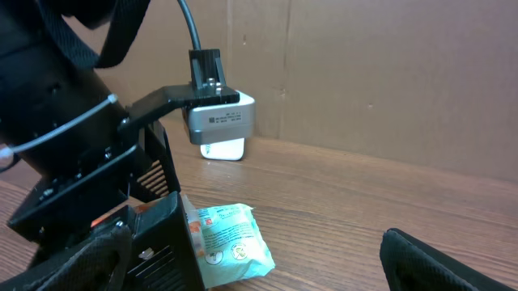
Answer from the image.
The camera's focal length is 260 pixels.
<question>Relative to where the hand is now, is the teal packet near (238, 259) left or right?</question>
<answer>Left.</answer>
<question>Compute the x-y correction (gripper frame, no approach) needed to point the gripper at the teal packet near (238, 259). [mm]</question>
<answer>Go 14 mm to the left and 84 mm down.</answer>
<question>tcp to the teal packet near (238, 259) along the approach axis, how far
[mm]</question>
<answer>The teal packet near (238, 259) is 66 mm ahead.</answer>
